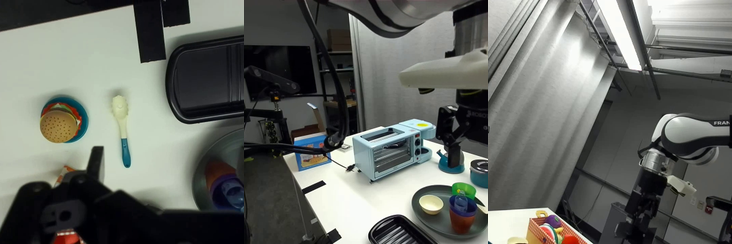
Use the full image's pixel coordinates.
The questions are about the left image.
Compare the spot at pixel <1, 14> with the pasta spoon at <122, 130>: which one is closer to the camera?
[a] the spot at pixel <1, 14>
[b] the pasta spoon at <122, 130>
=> b
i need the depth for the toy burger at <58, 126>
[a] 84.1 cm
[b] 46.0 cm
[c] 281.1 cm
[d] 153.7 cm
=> b
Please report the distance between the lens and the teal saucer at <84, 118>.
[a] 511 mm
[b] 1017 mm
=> a
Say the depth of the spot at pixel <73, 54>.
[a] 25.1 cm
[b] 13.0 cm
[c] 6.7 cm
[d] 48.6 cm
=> d
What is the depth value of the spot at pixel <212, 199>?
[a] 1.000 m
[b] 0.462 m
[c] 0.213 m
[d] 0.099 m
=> b
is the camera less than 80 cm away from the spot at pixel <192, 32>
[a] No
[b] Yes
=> b
